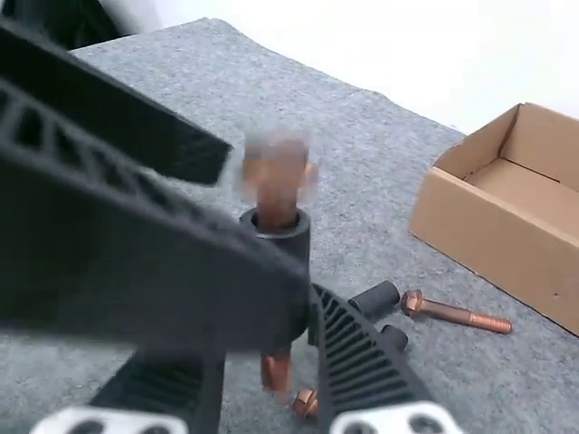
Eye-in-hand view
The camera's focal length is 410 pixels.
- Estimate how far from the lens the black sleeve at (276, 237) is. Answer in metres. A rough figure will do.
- Estimated at 0.10 metres.
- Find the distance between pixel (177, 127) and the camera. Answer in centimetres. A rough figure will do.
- Approximately 11 centimetres.
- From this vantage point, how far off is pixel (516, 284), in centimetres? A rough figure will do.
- I'd estimate 30 centimetres.
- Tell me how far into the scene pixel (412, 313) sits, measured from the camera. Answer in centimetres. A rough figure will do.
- Around 28 centimetres.
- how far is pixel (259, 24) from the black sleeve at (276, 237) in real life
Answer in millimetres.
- My estimate is 618 millimetres.
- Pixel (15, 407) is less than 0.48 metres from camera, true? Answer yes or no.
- Yes.
